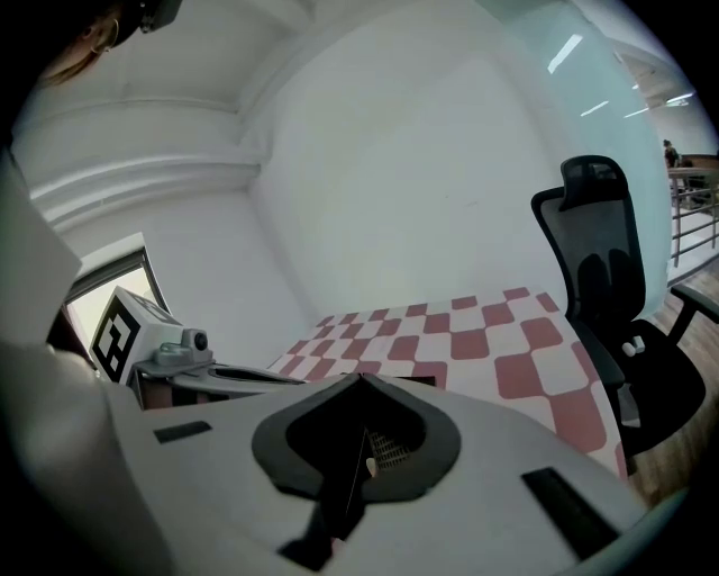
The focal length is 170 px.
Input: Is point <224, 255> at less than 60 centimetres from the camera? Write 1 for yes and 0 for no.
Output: 0
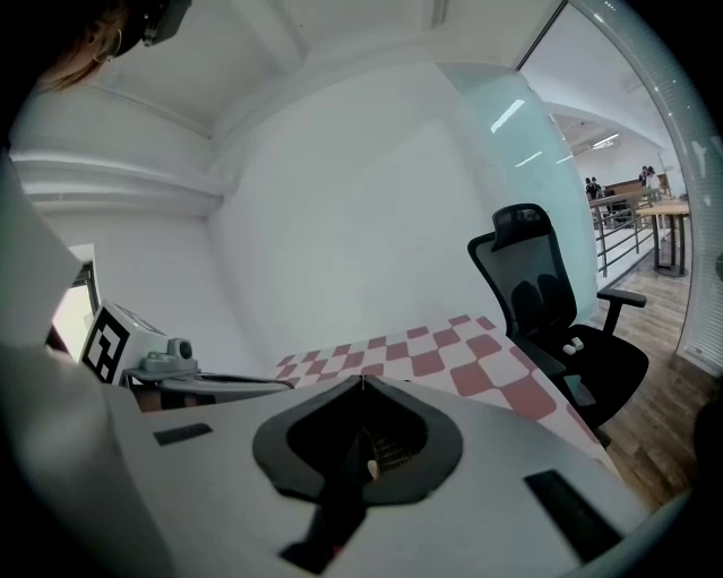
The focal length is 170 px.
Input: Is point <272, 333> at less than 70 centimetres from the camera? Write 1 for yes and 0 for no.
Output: 0
